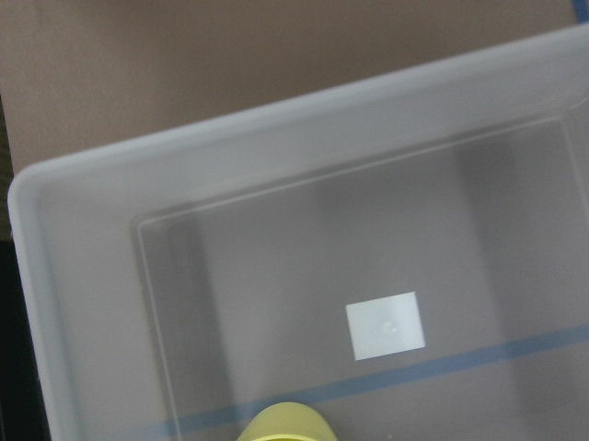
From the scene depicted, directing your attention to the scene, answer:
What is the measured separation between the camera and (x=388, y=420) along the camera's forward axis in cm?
28.3

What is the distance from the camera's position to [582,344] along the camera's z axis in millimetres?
281

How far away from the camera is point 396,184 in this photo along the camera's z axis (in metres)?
0.291

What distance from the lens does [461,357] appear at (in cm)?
28.4

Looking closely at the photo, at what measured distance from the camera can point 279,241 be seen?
295 mm

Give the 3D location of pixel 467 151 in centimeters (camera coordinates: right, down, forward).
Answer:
(11.7, -4.9, 28.9)

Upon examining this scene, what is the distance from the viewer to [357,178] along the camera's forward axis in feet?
0.960

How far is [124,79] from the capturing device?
309 mm

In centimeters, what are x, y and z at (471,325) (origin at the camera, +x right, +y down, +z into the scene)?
(11.8, 6.9, 28.5)

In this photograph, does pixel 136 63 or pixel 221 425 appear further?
pixel 136 63

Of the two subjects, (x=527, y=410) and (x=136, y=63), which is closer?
(x=527, y=410)

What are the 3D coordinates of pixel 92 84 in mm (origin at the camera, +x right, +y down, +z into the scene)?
(-145, -100, 306)

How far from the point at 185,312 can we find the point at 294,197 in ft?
0.357

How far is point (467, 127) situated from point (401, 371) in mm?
170

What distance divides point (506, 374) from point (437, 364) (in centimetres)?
4.5

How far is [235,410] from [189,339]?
5.7cm

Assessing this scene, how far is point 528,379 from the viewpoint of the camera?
0.920 ft

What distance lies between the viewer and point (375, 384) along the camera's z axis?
0.286m

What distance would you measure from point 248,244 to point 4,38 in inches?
9.08

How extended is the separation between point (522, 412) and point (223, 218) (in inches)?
9.29
